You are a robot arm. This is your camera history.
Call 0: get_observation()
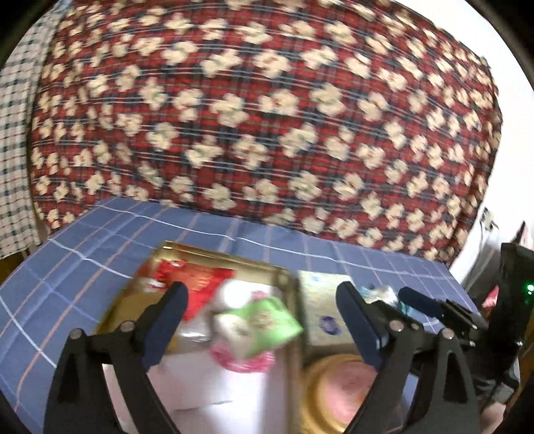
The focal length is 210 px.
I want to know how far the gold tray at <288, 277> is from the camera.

About 272 millimetres.

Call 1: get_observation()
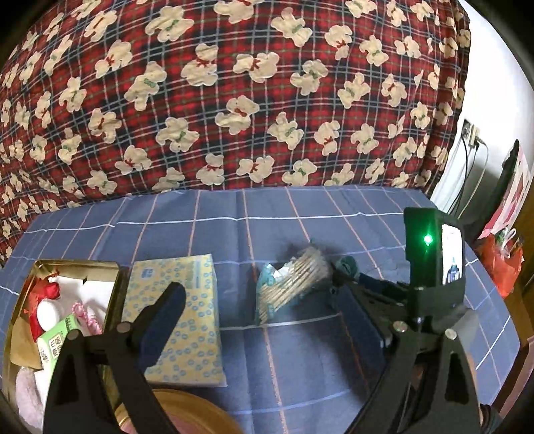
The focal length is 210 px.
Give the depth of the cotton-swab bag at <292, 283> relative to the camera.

About 217 millimetres.

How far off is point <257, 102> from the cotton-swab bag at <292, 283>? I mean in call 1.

About 287 millimetres.

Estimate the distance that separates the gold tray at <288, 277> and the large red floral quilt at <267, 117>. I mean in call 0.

About 307 millimetres.

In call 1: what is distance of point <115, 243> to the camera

About 273 millimetres.

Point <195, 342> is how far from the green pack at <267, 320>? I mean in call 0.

About 78 millimetres.

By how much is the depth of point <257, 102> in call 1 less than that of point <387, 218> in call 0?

202 millimetres.

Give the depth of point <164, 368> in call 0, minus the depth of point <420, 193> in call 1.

-325 millimetres.

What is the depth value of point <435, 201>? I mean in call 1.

About 546 millimetres.

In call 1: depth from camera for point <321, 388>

About 145 millimetres.

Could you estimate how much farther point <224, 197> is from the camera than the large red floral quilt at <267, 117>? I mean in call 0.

About 97 millimetres.

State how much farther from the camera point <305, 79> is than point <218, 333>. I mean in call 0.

About 159 millimetres.

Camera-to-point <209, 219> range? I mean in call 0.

About 468 millimetres.

